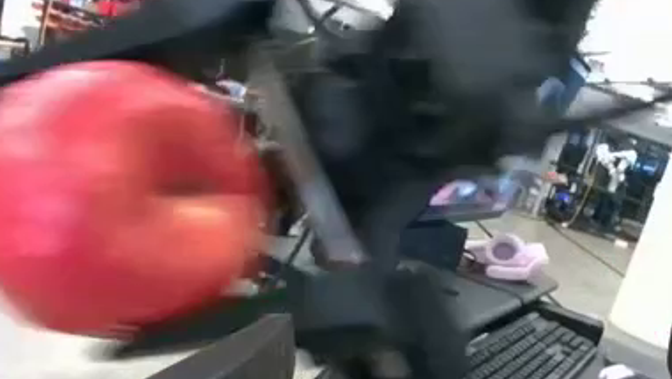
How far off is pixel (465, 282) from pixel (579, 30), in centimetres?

87.8 centimetres

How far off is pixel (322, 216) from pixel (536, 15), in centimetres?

11.2 centimetres

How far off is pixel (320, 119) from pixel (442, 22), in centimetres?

5.6 centimetres

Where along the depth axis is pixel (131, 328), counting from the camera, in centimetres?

15.7 centimetres

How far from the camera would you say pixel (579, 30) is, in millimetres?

216 millimetres

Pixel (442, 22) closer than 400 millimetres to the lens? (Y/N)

Y

